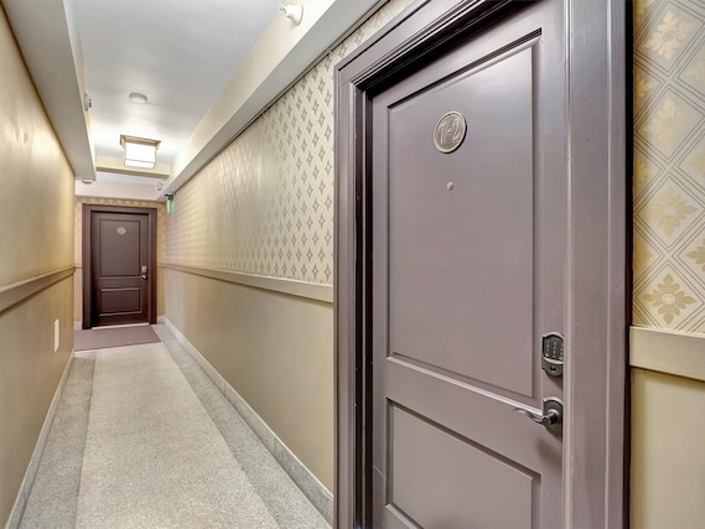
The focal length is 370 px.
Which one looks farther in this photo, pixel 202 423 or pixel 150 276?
pixel 150 276

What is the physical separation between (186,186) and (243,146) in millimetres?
2660

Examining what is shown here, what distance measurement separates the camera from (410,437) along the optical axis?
141 cm

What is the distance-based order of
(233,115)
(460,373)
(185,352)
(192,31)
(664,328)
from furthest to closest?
(185,352) → (233,115) → (192,31) → (460,373) → (664,328)

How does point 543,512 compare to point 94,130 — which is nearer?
point 543,512

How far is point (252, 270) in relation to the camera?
2804mm

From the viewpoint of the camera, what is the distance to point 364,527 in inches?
61.3

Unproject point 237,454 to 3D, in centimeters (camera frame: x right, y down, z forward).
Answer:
(-74, 122, 238)

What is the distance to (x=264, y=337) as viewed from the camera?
256 centimetres

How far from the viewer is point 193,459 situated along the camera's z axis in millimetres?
2308

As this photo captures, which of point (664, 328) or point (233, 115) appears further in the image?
point (233, 115)

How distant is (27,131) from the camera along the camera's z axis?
6.58 ft

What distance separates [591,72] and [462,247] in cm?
55

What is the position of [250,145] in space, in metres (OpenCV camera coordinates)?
(-0.78, -0.91, 2.83)

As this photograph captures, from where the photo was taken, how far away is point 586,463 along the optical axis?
83cm

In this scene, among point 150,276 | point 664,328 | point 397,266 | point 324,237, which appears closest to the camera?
point 664,328

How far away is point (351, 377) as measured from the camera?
158cm

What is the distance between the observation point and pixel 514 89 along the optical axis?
41.4 inches

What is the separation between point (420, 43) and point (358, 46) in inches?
15.3

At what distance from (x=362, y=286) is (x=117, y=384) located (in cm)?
326

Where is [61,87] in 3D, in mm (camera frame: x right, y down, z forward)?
(-1725, -1049, 2176)

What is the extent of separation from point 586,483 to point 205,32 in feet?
8.79

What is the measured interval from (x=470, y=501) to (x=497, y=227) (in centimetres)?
87
